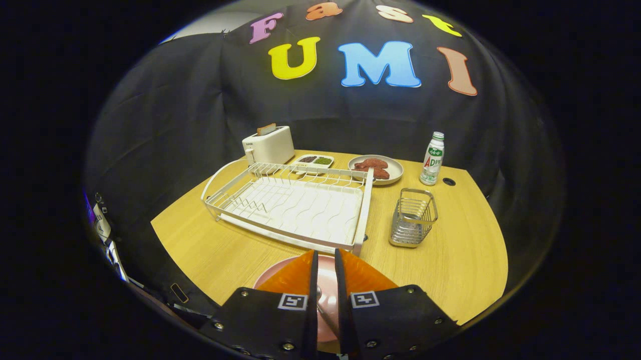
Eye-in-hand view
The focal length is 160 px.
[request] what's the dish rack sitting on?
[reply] a light wooden table
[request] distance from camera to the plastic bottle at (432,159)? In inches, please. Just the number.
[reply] 16.3
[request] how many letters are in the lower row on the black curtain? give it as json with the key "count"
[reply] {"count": 3}
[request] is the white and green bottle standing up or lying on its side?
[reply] the bottle is standing upright.
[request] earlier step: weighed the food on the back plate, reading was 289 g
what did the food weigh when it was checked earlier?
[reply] it weighed 289 g.
